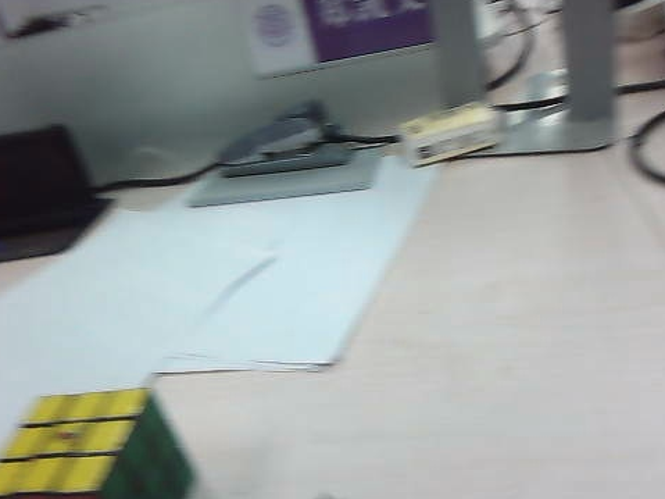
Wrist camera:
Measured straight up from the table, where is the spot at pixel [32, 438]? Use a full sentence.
Relative to the table, the height of the spot at pixel [32, 438] is 0.057 meters.
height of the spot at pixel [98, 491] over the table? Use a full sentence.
Measured up from the table, the spot at pixel [98, 491] is at 0.054 meters.
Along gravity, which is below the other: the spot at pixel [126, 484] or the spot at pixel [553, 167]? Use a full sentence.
Of the spot at pixel [126, 484] and the spot at pixel [553, 167], the spot at pixel [553, 167] is lower.
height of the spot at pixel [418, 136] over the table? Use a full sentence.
Measured up from the table, the spot at pixel [418, 136] is at 0.028 meters.
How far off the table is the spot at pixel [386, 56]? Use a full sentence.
The spot at pixel [386, 56] is 0.080 meters above the table.
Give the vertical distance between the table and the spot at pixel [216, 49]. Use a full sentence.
Measured up from the table, the spot at pixel [216, 49] is at 0.117 meters.
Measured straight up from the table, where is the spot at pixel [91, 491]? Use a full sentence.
The spot at pixel [91, 491] is 0.056 meters above the table.
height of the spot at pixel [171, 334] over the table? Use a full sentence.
Relative to the table, the height of the spot at pixel [171, 334] is 0.000 meters.
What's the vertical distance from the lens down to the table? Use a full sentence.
The camera is 0.220 meters above the table.
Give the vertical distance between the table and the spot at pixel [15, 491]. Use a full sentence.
The spot at pixel [15, 491] is 0.057 meters above the table.
